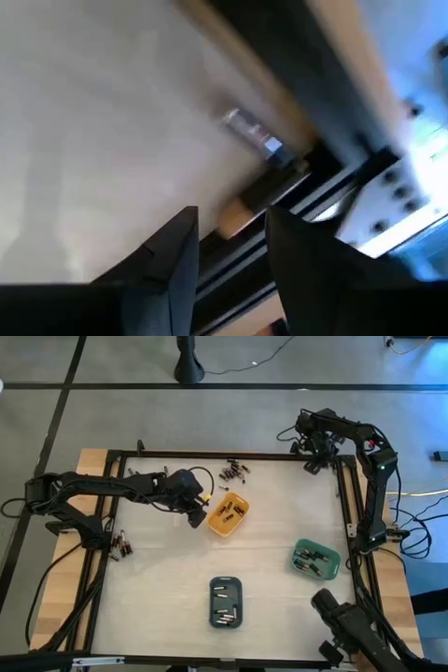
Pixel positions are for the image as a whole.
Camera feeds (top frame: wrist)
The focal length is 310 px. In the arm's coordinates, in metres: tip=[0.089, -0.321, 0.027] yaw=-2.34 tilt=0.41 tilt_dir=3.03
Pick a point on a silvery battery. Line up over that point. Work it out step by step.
Silvery battery: pixel (250, 131)
Spot straight below the gripper: (208, 168)
Error right in the picture ≈ 0.017 m
Error up in the picture ≈ 0.019 m
Picture right, in the arm's axes = (cos(yaw), sin(yaw)) = (cos(-2.34), sin(-2.34)) = (-0.696, -0.718)
Picture up, in the arm's axes = (-sin(yaw), cos(yaw)) = (0.718, -0.696)
Move = error right · picture right + error up · picture up = 0.017 · (-0.696, -0.718) + 0.019 · (0.718, -0.696) = (0.002, -0.025) m
New position = tip + move = (0.089, -0.321) + (0.002, -0.025) = (0.091, -0.346) m
Distance to move = √(0.002² + (-0.025)²) = 0.025 m
Already lined up (within 0.02 m)? 0.025 ≥ 0.02, so no
